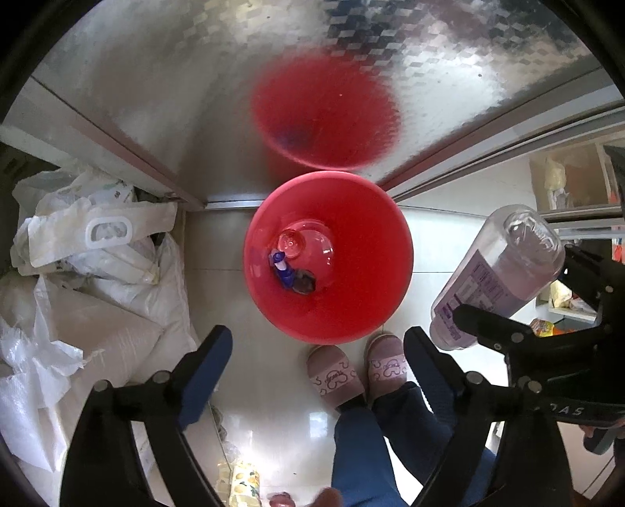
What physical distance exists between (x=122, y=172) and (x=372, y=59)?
236 millimetres

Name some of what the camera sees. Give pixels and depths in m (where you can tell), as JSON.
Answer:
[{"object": "floor", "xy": [219, 242], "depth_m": 0.458}, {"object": "clear bottle", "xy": [290, 243]}, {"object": "patterned metal panel", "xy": [164, 98], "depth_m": 0.100}]

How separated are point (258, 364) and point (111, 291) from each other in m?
0.342

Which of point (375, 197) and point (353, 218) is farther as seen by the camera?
point (353, 218)

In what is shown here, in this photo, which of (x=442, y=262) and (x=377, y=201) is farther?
(x=442, y=262)

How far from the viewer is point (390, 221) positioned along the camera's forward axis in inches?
11.98

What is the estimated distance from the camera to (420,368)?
3.58 inches

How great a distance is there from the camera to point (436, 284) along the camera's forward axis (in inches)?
21.65

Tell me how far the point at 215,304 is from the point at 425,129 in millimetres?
469

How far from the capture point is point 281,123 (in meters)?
0.162

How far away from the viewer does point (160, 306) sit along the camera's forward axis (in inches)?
12.33

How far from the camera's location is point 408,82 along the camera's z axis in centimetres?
10.7

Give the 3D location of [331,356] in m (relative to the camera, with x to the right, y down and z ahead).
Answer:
(0.035, 0.213, 0.505)

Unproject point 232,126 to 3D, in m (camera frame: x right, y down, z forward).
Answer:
(-0.065, -0.106, 0.158)

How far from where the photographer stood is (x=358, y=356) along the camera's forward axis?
53.8 cm

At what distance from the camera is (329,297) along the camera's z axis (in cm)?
41.6

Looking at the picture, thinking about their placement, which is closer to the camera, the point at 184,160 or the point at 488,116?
the point at 488,116

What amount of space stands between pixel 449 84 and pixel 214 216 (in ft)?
1.496
